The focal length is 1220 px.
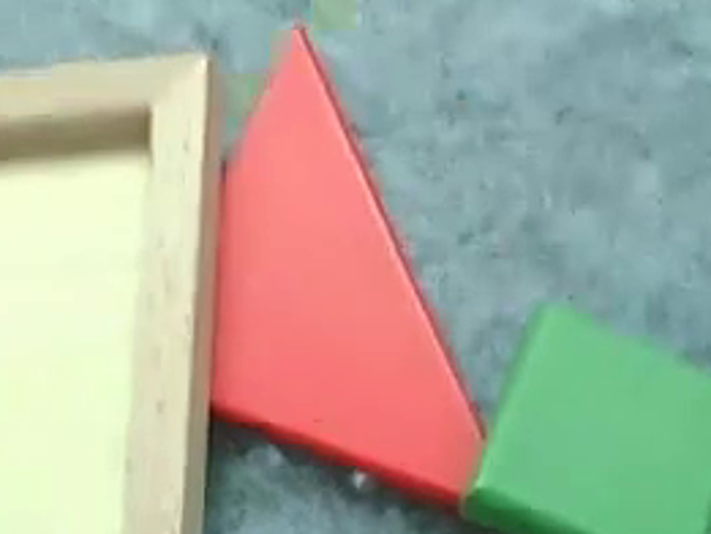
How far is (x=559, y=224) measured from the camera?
0.671 ft

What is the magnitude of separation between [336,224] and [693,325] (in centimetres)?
6.1

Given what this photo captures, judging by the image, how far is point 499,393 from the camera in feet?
0.637

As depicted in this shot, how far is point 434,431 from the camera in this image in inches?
7.39

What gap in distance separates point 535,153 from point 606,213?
0.055 ft

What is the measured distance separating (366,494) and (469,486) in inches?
0.98

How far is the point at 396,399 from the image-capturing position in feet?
0.628

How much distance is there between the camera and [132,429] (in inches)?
7.65

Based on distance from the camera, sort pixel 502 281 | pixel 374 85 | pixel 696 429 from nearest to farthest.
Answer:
pixel 696 429 → pixel 502 281 → pixel 374 85

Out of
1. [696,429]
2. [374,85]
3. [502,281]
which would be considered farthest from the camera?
[374,85]

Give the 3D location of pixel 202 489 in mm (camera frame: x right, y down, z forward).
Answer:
(-24, 35, 194)

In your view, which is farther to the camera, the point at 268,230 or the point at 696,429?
the point at 268,230

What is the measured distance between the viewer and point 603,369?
0.182 m

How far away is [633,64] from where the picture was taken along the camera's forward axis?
0.708 feet

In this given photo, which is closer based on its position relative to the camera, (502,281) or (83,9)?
(502,281)

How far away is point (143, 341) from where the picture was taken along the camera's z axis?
0.659 ft

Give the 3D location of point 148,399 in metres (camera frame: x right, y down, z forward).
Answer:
(-0.033, 0.021, 0.196)

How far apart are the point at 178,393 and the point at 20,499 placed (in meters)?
0.030

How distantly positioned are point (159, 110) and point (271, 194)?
2.5 cm

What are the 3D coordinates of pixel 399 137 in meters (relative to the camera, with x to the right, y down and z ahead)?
(0.008, -0.022, 0.217)

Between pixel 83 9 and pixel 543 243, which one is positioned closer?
pixel 543 243

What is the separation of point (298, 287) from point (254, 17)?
5.8 centimetres

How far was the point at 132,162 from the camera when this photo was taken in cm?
21.8
